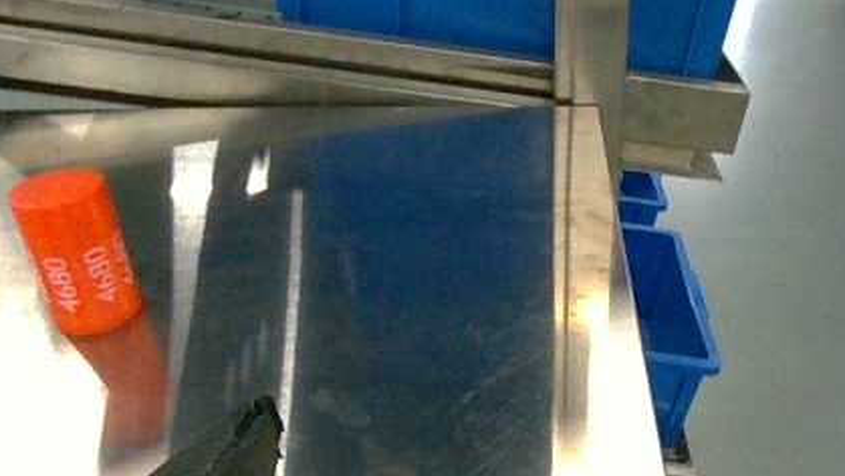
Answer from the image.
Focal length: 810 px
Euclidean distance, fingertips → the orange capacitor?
40.0 centimeters from the fingertips.
